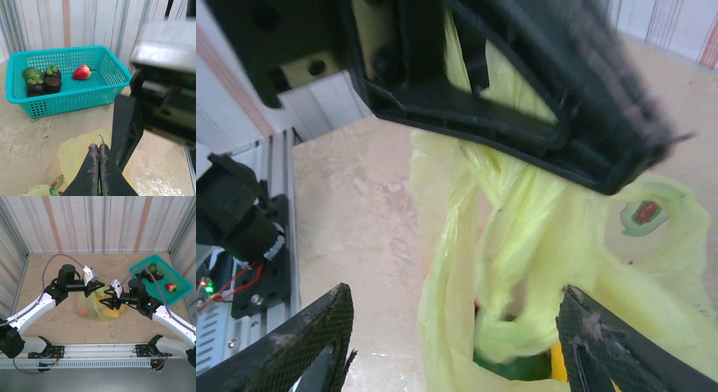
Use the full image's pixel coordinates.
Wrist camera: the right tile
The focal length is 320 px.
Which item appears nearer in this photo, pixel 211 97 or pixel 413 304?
pixel 413 304

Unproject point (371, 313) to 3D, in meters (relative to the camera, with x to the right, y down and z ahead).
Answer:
(-0.095, 0.134, 0.361)

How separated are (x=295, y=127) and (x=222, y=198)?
0.37 metres

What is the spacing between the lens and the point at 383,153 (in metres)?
0.56

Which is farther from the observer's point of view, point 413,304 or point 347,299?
point 413,304

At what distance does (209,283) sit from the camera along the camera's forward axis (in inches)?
16.85

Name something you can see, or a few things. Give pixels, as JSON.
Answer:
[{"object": "handle strand", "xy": [523, 187]}, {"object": "green fruit", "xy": [509, 369]}]

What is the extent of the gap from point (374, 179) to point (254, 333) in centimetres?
25.7

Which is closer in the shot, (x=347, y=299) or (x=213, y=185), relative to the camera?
(x=347, y=299)

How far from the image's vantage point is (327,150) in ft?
1.95

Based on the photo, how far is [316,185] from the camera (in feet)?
1.75

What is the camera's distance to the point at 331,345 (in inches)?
3.34

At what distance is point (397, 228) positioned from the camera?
436 millimetres

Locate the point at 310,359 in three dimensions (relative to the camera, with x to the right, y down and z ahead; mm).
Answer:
(-33, 38, 74)

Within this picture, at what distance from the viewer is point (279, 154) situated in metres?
0.62

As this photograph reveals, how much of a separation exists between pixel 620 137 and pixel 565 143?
0.53 inches

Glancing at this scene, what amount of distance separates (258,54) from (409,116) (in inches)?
1.69

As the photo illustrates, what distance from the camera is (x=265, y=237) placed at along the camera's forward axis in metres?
0.42
